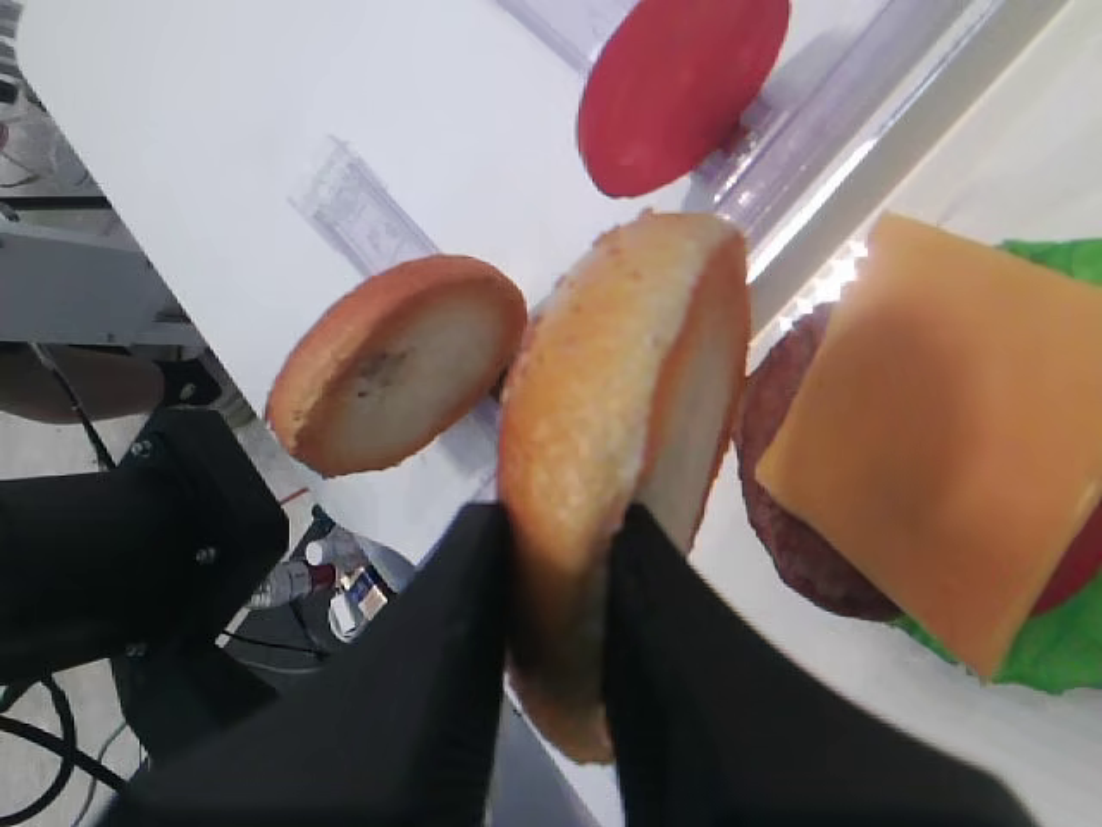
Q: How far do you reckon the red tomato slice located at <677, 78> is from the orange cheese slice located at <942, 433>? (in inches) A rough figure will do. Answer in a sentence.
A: Measured in 3D, the distance from the red tomato slice located at <677, 78> to the orange cheese slice located at <942, 433> is 5 inches.
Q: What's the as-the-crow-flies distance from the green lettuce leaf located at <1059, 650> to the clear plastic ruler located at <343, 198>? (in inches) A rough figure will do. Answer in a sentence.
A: From the green lettuce leaf located at <1059, 650> to the clear plastic ruler located at <343, 198> it is 13 inches.
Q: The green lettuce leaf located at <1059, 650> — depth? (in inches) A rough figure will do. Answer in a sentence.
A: The green lettuce leaf located at <1059, 650> appears at a camera distance of 9 inches.
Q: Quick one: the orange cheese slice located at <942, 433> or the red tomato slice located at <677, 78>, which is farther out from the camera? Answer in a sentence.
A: Ranking the red tomato slice located at <677, 78> and the orange cheese slice located at <942, 433> by depth, the farther comes out as the red tomato slice.
